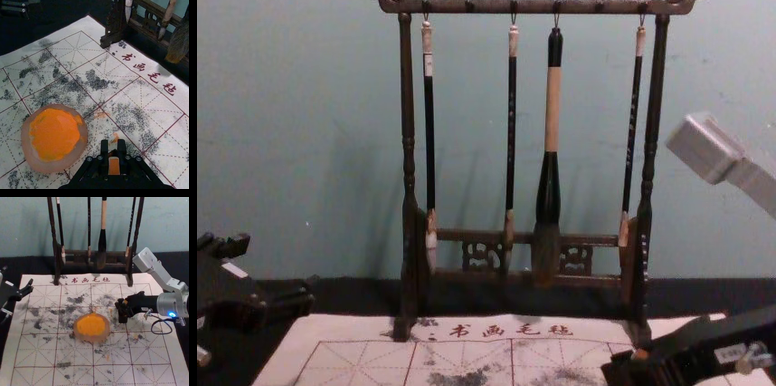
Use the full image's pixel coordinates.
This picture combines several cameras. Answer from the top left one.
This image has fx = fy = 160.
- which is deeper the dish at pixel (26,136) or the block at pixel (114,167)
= dish
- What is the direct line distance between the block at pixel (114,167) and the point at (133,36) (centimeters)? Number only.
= 30.8
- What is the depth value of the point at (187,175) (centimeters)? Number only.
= 19.4
